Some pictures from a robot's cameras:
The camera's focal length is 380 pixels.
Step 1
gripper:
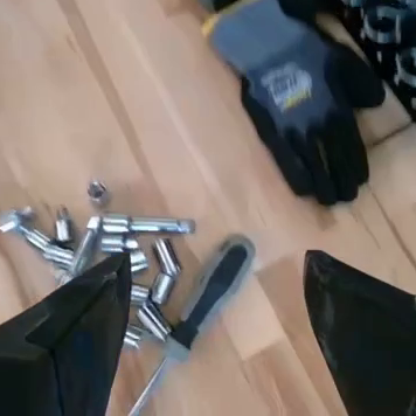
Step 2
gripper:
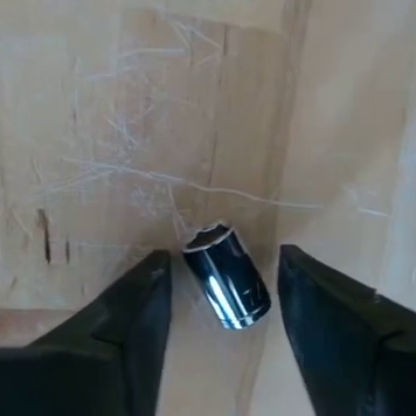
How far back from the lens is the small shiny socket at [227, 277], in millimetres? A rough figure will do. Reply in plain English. Looks like 99 mm.
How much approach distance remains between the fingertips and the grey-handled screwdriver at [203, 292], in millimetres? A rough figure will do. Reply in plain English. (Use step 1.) Looks like 134 mm.
